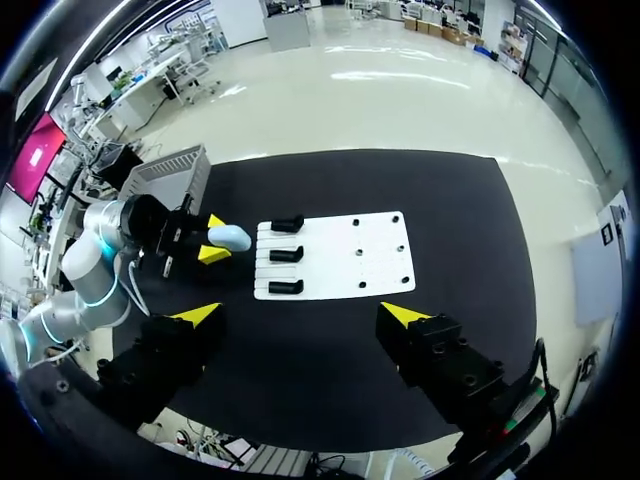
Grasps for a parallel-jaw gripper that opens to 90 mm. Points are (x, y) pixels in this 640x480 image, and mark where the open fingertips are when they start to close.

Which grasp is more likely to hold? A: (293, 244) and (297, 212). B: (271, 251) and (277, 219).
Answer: A

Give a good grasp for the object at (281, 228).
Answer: [[269, 231], [309, 224]]

